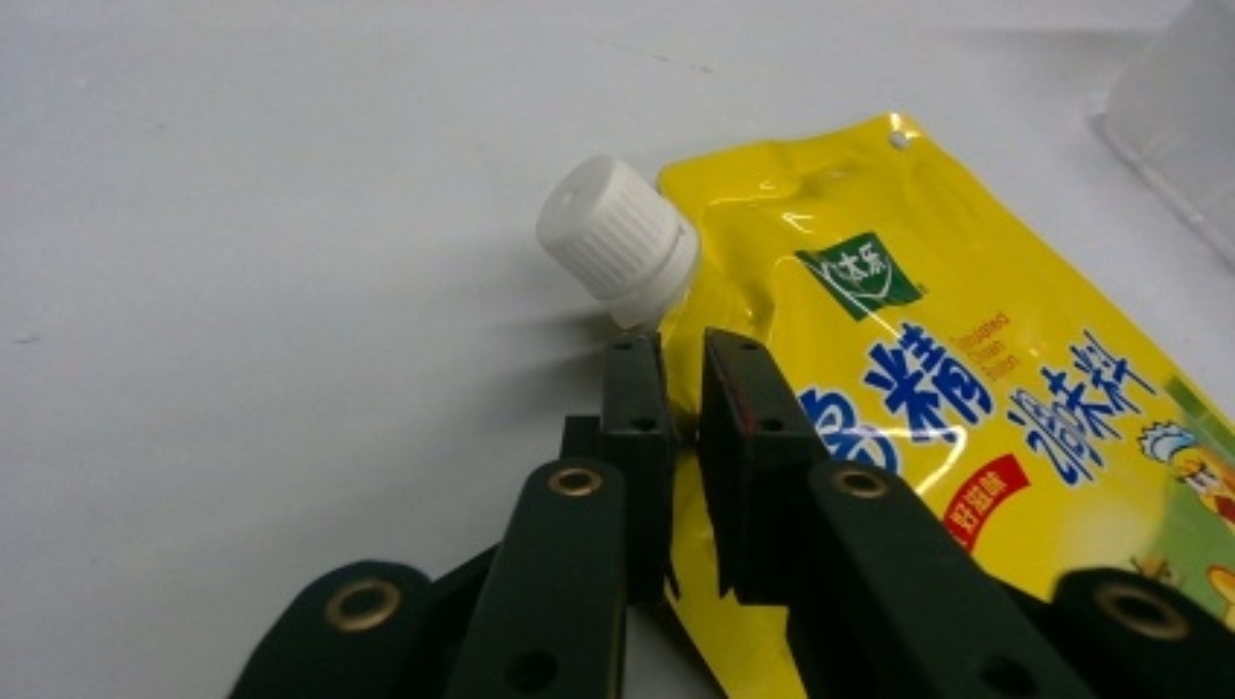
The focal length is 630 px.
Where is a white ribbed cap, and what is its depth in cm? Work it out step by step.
Location: (613, 237)
Edge pixels: (562, 180), (679, 297)
Span in the image = √((679 - 562)² + (297 - 180)²) = 165 px
Physical span ≈ 2.6 cm
Depth = focal length · physical span / span in the image = 630 · 2.6 / 165 = 9.9 cm
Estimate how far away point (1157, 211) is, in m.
0.224
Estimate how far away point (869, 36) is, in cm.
22.9
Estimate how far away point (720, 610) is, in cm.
8.4
